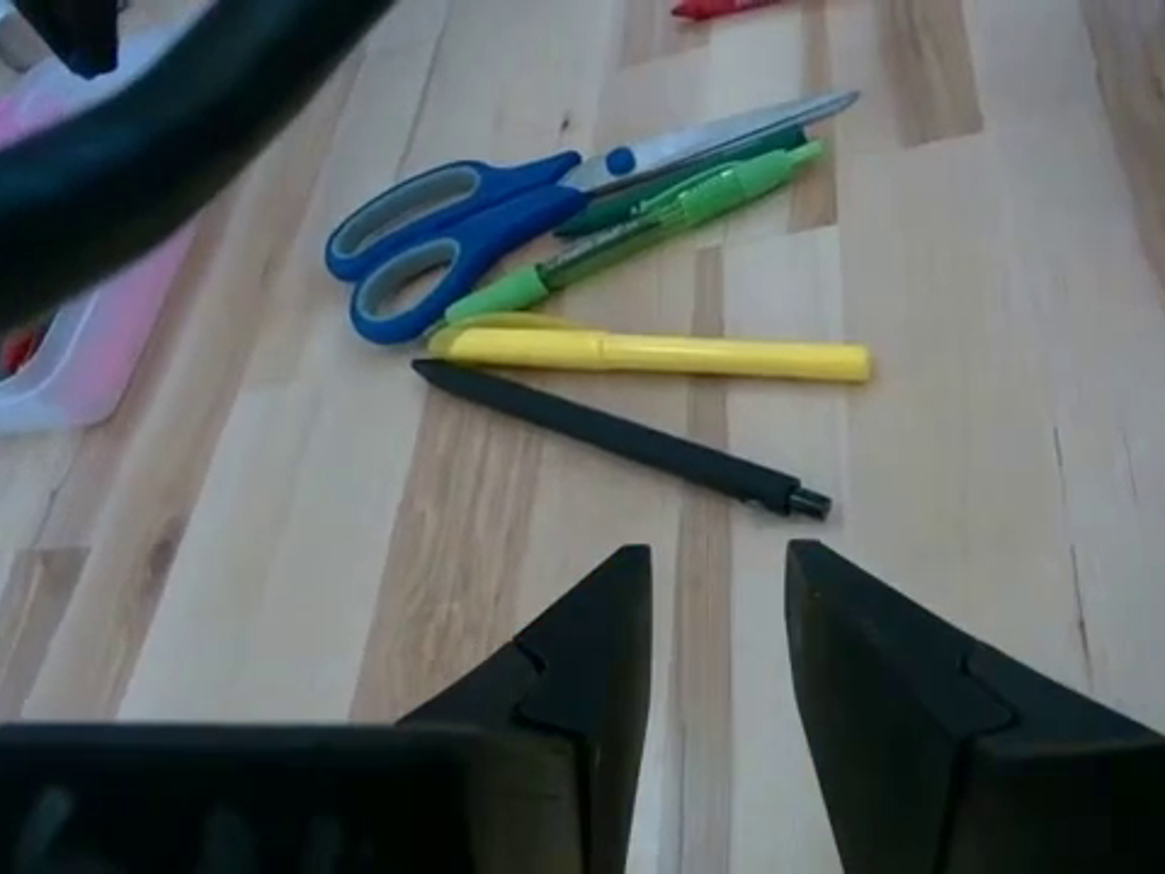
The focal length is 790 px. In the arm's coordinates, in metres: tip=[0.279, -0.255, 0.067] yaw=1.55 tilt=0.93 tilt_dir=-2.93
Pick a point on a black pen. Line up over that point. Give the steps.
Black pen: at (746, 481)
Spot straight below the gripper: (800, 707)
Gap right in the image ≈ -0.007 m
Gap up in the image ≈ 0.054 m
Image right, in the arm's axes = (cos(yaw), sin(yaw)) = (cos(1.55), sin(1.55)) = (0.021, 1.000)
Image up, in the arm's axes = (-sin(yaw), cos(yaw)) = (-1.000, 0.021)
Move = gap right × image right + gap up × image up = -0.007 × (0.021, 1.000) + 0.054 × (-1.000, 0.021) = (-0.054, -0.006) m
Target = tip + move = (0.279, -0.255) + (-0.054, -0.006) = (0.225, -0.261) m
Length of the move = √((-0.054)² + (-0.006)²) = 0.054 m
Lined up already (within 0.02 m)? 0.054 ≥ 0.02, so no
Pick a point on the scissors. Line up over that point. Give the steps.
Scissors: at (455, 217)
Spot straight below the gripper: (800, 707)
Gap right in the image ≈ -0.105 m
Gap up in the image ≈ 0.175 m
Image right, in the arm's axes = (cos(yaw), sin(yaw)) = (cos(1.55), sin(1.55)) = (0.021, 1.000)
Image up, in the arm's axes = (-sin(yaw), cos(yaw)) = (-1.000, 0.021)
Move = gap right × image right + gap up × image up = -0.105 × (0.021, 1.000) + 0.175 × (-1.000, 0.021) = (-0.177, -0.101) m
Target = tip + move = (0.279, -0.255) + (-0.177, -0.101) = (0.102, -0.356) m
Length of the move = √((-0.177)² + (-0.101)²) = 0.204 m
Lined up already (within 0.02 m)? 0.204 ≥ 0.02, so no
